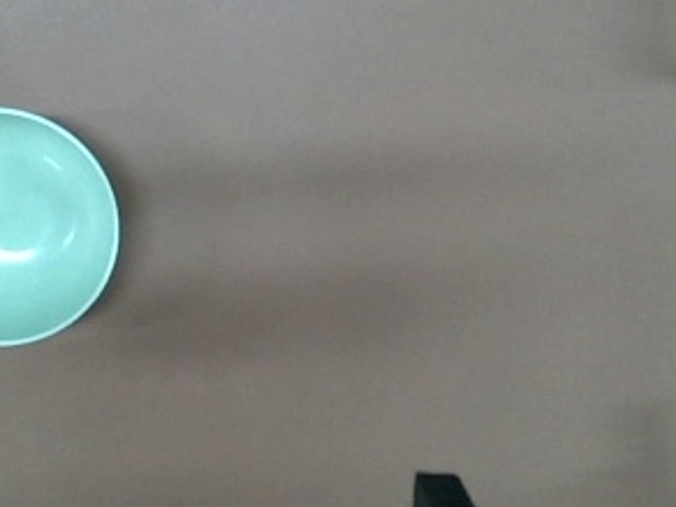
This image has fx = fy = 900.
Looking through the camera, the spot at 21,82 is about 50.7 centimetres away.
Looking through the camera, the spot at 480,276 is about 58.1 centimetres away.
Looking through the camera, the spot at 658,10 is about 55.5 centimetres away.
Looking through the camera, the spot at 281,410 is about 58.4 centimetres away.
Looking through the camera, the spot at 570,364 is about 60.5 centimetres away.
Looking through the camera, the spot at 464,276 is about 57.9 centimetres away.
